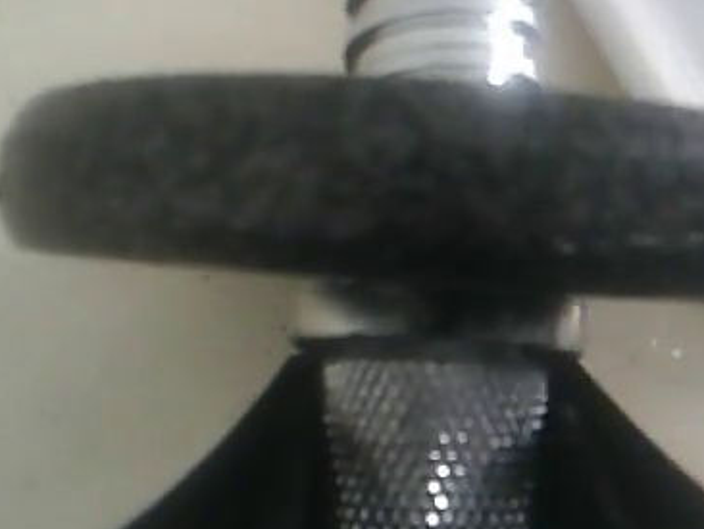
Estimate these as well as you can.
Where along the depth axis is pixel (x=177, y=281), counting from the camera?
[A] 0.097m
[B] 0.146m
[B]
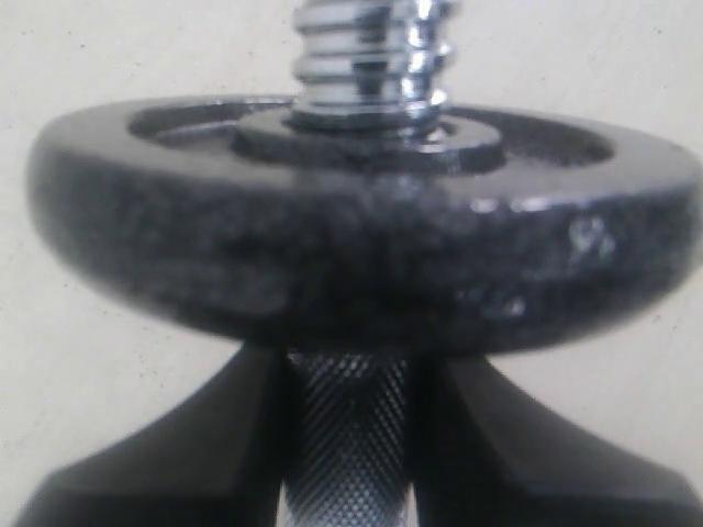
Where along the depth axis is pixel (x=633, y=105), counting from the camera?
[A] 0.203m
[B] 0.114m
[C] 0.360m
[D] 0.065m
[A]
